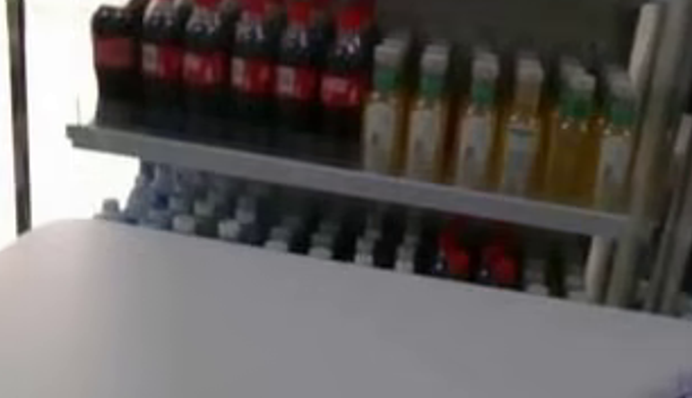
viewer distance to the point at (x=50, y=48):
1.87 metres
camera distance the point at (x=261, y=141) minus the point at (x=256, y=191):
-0.21 metres
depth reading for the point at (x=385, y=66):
1.14 metres
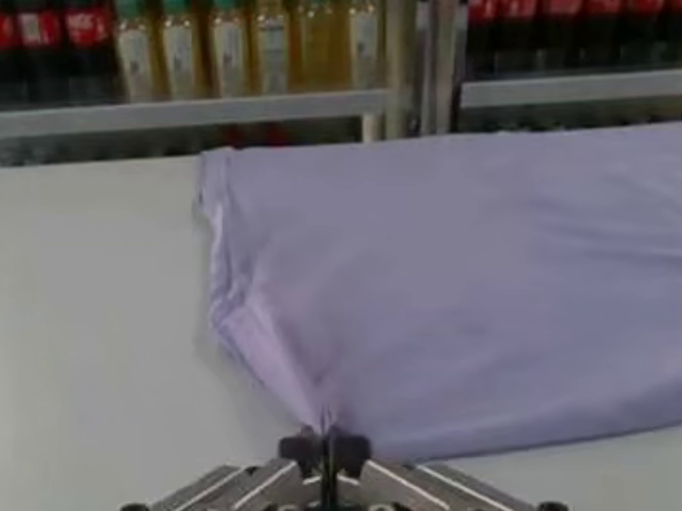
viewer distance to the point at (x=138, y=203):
0.44 metres
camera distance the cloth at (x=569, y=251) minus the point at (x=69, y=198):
-0.07 metres
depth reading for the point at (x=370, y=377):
0.27 metres
